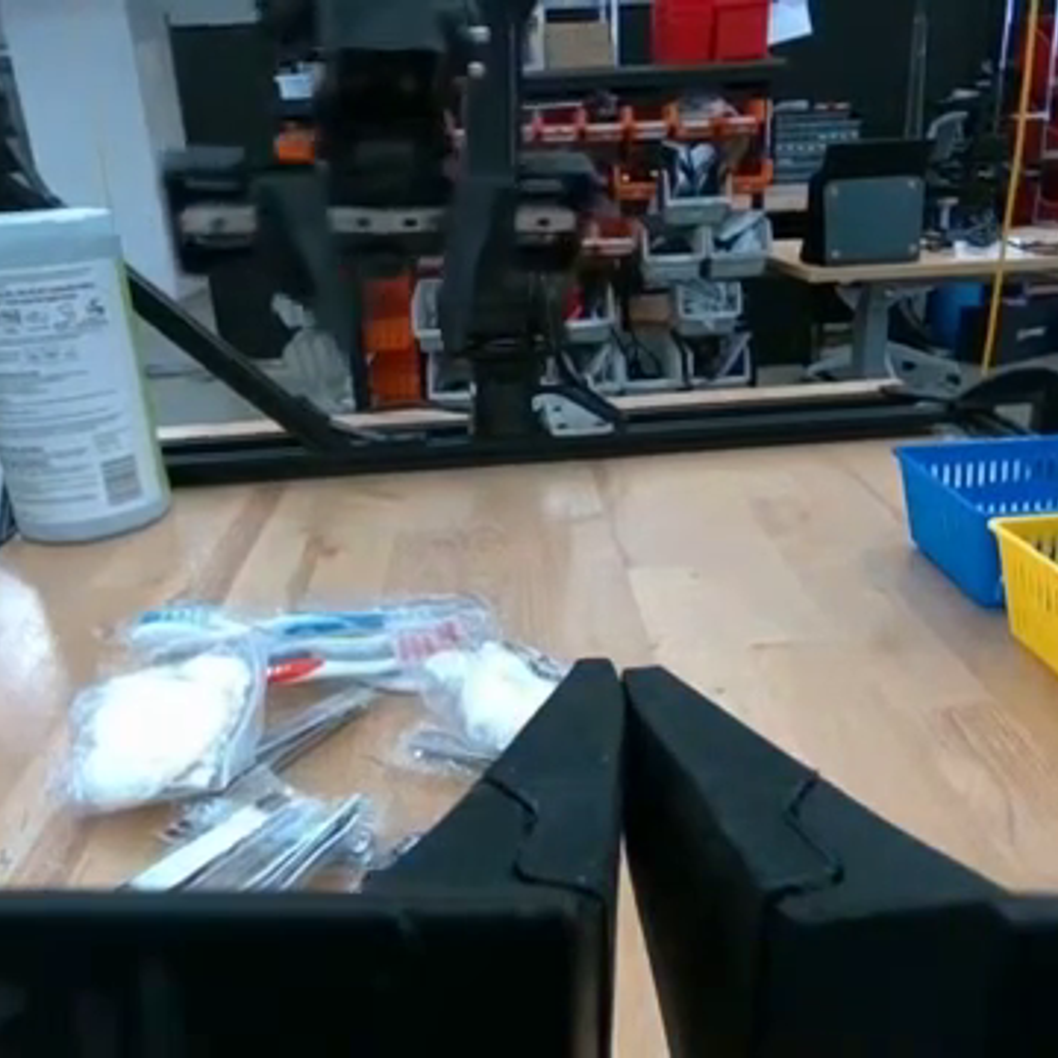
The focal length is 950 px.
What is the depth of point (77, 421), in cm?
61.4
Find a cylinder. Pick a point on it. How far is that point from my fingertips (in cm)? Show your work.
Where the fingertips would meet: at (611, 695), depth ≈ 10.9 cm
Cylinder: at (33, 263), depth ≈ 57.6 cm
Ahead = object depth - fingertip depth = 57.6 - 10.9 = 46.7 cm
Right of the fingertips ≈ -30.7 cm
Down from the fingertips ≈ -18.4 cm
Straight-line distance = √(ahead² + right² + down²) = √(46.7² + (-30.7)² + (-18.4)²) = 58.8 cm
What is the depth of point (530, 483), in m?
0.701
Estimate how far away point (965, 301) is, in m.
3.645
